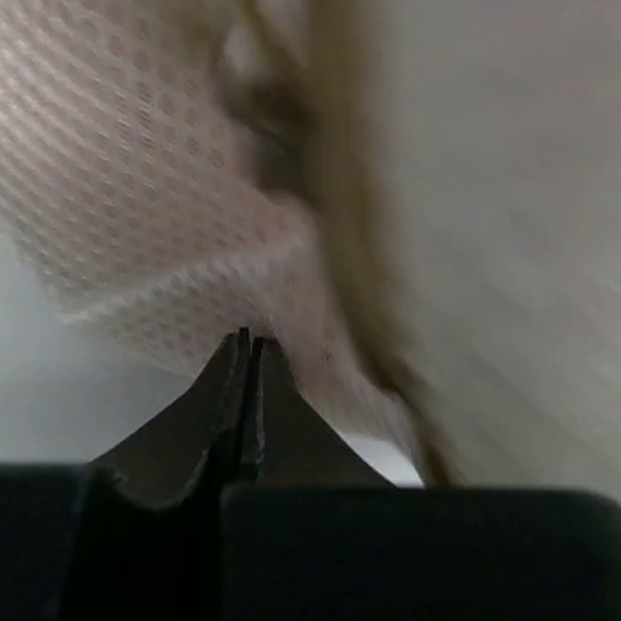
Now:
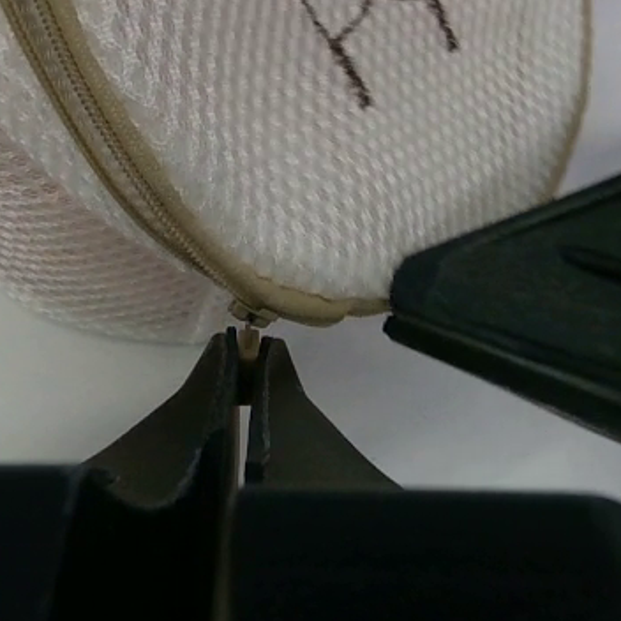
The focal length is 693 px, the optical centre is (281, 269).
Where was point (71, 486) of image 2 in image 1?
on the gripper
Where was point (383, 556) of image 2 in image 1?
on the gripper
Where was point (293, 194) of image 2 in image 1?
hidden
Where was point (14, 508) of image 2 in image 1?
on the gripper
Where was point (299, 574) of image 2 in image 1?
on the gripper
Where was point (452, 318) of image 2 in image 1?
moved
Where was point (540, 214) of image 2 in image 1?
moved
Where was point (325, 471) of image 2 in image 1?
on the gripper
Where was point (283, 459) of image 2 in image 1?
on the gripper
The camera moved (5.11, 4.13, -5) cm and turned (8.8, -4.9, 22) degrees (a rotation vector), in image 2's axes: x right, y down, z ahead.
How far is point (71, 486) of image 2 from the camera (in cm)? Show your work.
Match in image 1: it moves with the camera, so can't triangulate
Estimated depth ≈ 3.5 cm
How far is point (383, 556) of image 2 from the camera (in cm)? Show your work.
Match in image 1: it moves with the camera, so can't triangulate
Estimated depth ≈ 3.1 cm
